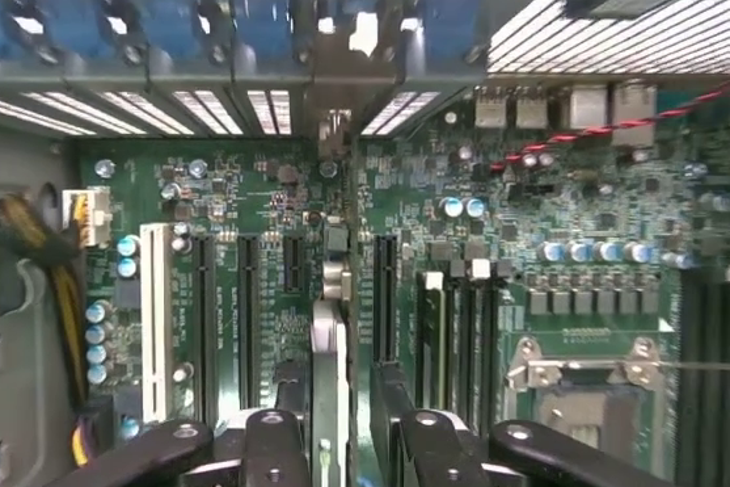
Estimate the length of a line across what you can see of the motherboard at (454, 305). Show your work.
Real size ~ 27.3 cm
Endpoints: (87, 318), (683, 297)
Apparent size = sqrt((683 - 87)**2 + (318 - 297)**2) = 596 px
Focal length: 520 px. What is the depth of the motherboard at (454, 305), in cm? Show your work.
Depth = focal length * real size / apparent size = 520 * 27.3 / 596 = 23.8 cm
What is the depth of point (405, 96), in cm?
14.6
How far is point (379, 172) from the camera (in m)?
0.234
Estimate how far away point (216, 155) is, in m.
0.231
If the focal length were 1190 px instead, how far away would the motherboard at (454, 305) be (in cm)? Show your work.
Depth = focal length * real size / apparent size = 1190 * 27.3 / 596 = 54.5 cm
